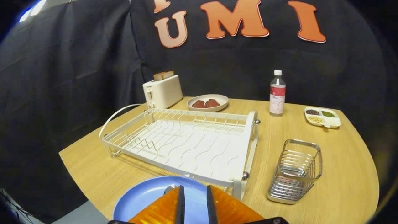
I want the one farther from the camera, the white dish rack at pixel x=188, y=143 or point x=186, y=117.
Point x=186, y=117.

I want the one farther from the camera, the bottle at pixel x=277, y=93 or the white toaster at pixel x=164, y=91.
The white toaster.

I want the one farther from the camera, point x=214, y=143 or point x=142, y=73.
Point x=142, y=73.

I want the one farther from the camera, point x=274, y=135 or point x=130, y=72.
Point x=130, y=72.

